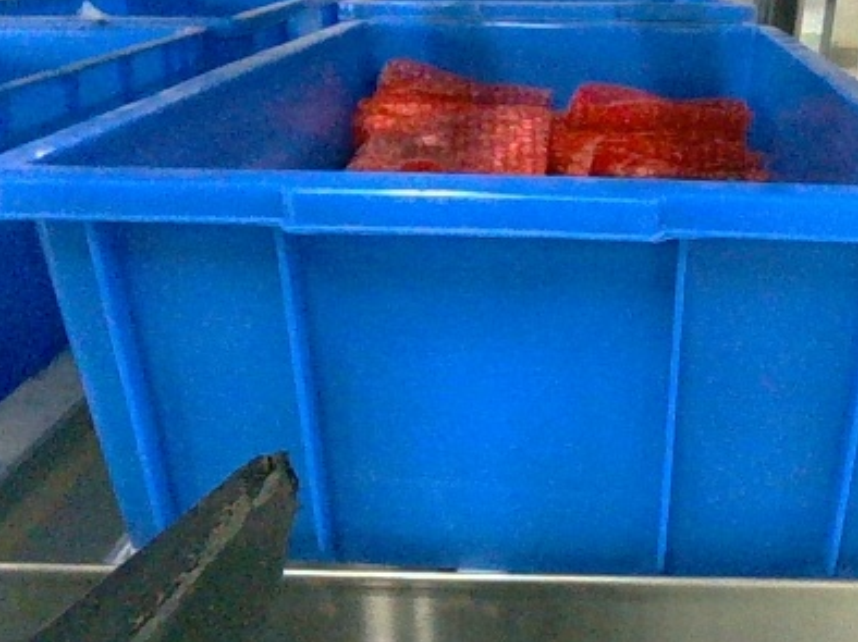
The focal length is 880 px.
Q1. How far is the crate located at (499, 353) from my fingertips? Answer in a sentence.
A1. The gap from the gripper tips to the crate located at (499, 353) is around 20.5 centimeters.

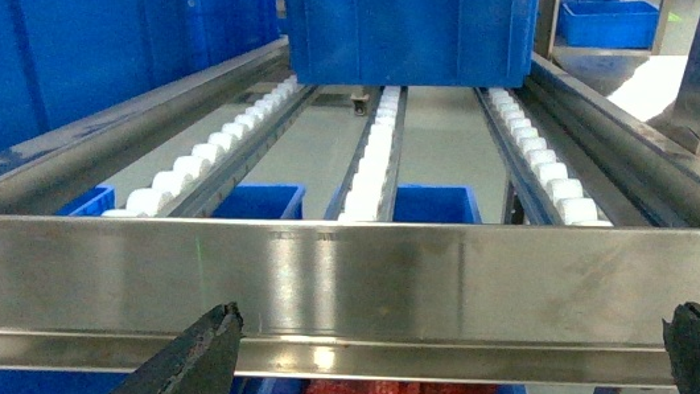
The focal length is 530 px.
Q2. How far is the steel rail located at (369, 274) from my fingertips? Answer in a sentence.
A2. The gap from the gripper tips to the steel rail located at (369, 274) is around 16.8 centimeters.

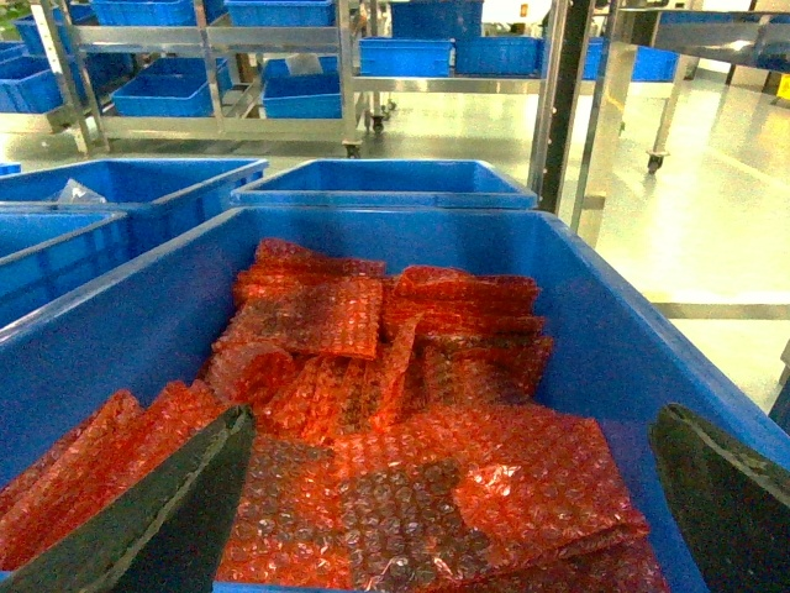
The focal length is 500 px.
Q3. How far is the red-packet crate located at (691, 372) from my fingertips? Answer in a sentence.
A3. The gap from the gripper tips to the red-packet crate located at (691, 372) is around 16.4 centimeters.

